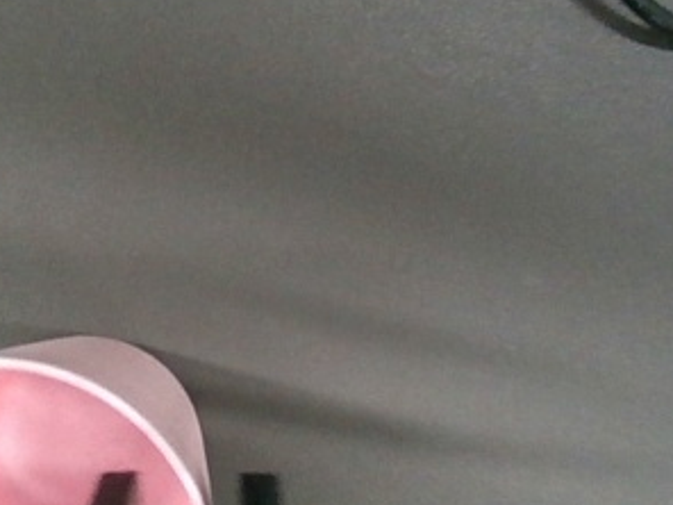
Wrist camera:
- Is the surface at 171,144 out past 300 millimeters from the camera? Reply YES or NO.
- NO
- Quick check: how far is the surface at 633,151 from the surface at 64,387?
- 157 millimeters
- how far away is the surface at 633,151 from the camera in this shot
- 235 millimeters
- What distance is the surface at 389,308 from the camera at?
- 231 millimeters
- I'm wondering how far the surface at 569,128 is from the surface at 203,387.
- 116 millimeters
